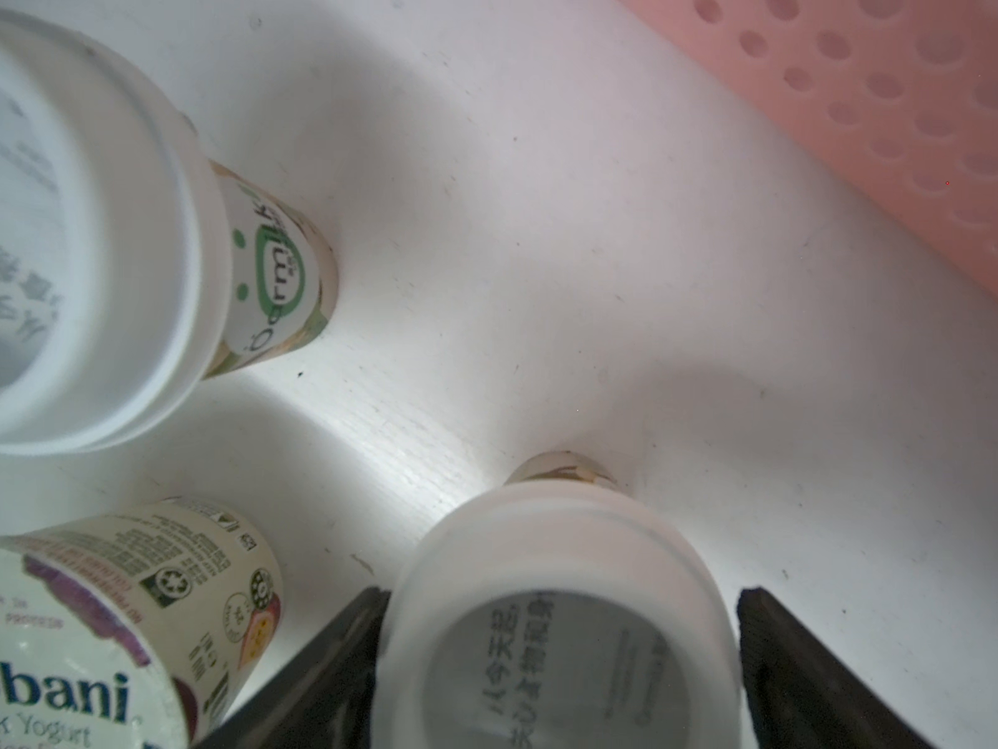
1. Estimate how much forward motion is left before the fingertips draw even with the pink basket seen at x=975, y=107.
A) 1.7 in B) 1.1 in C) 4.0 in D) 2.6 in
A
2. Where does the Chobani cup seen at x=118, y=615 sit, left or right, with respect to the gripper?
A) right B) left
B
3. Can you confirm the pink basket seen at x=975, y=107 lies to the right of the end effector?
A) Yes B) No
A
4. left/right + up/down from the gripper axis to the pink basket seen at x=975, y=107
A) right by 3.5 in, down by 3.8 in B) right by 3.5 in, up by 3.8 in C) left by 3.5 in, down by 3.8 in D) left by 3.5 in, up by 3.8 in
B
